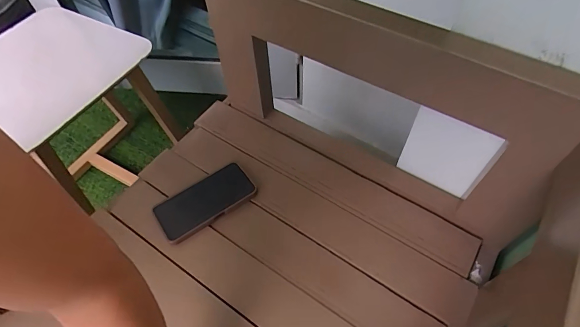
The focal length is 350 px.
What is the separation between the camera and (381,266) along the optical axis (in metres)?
0.529

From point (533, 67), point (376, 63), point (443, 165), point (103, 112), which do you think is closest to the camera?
point (533, 67)

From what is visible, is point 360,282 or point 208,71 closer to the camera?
point 360,282

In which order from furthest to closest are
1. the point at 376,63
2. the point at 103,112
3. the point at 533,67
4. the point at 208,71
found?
the point at 103,112
the point at 208,71
the point at 376,63
the point at 533,67

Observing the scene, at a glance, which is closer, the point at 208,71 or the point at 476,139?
the point at 476,139

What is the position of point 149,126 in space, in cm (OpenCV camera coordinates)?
(-49.1, -13.0, 123.6)

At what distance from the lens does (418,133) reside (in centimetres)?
53.4

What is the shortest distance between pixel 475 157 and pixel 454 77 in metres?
0.168

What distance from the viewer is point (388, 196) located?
598 mm

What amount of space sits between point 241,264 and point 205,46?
3.204ft

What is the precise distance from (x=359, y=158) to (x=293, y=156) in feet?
0.395

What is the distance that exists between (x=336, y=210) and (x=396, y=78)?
0.251 m

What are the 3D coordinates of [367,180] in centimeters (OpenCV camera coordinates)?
(13.5, 3.0, 61.3)

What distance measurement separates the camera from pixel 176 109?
118.8 cm

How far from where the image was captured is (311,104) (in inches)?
42.82

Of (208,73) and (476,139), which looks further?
(208,73)

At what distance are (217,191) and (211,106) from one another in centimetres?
19.3

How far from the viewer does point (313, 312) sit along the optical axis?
0.500m

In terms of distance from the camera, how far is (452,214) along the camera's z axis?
56.1cm

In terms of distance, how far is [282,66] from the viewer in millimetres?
999

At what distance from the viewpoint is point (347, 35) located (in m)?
0.419

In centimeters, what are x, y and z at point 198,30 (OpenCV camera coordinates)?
(-32.9, -47.8, 127.0)

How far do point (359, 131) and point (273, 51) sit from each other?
0.366 meters
